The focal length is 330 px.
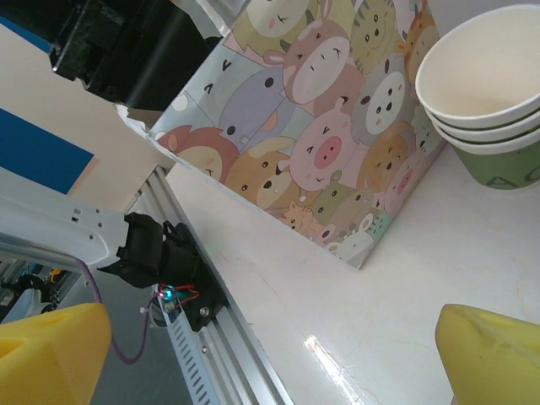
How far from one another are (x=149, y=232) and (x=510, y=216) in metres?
0.408

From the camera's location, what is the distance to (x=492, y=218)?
302mm

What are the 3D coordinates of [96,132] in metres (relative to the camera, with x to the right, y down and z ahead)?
(-0.338, -0.139, 0.648)

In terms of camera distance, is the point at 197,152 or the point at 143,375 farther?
the point at 143,375

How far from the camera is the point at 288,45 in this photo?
0.187m

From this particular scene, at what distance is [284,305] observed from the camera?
0.405 meters

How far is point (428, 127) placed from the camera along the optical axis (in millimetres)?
309

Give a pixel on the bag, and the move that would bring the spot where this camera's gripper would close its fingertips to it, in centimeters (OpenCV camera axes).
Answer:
(321, 126), offset (3.6, -8.6, 13.6)

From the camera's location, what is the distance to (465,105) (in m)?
0.264

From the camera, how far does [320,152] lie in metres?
0.241

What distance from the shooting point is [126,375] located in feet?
1.768

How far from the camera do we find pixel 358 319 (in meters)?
0.342

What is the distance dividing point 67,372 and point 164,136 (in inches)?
5.04

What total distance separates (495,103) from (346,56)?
0.138 m

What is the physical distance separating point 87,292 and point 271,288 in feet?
1.665

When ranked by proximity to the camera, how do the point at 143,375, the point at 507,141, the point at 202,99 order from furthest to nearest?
the point at 143,375
the point at 507,141
the point at 202,99

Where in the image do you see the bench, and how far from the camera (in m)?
(380, 288), 0.341 m

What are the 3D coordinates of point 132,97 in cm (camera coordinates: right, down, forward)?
(-7.5, -5.8, 18.2)

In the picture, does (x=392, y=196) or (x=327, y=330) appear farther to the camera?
(x=327, y=330)
